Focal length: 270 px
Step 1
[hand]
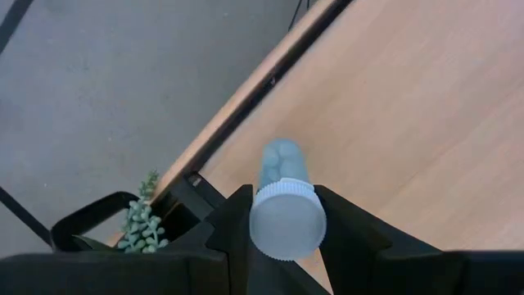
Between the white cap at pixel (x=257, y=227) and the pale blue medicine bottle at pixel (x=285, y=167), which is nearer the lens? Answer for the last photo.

The white cap sits closer.

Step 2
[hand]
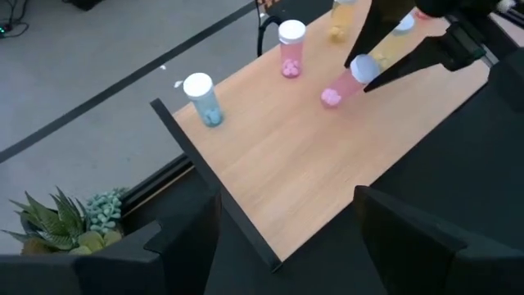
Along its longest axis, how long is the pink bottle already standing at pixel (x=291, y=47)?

Looks like 6.2 cm.

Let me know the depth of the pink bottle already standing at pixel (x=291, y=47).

About 26.5 cm from the camera.

